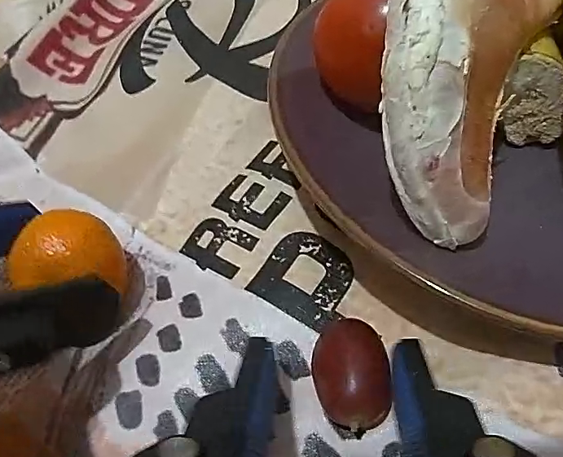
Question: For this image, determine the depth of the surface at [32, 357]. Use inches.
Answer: The depth is 4.1 in.

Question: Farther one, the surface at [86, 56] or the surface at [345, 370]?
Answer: The farther one is the surface at [86, 56].

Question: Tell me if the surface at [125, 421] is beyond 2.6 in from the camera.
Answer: yes

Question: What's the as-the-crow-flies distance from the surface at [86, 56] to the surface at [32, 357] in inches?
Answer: I'd say 7.3 in.

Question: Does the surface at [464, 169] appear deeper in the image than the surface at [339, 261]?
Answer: no

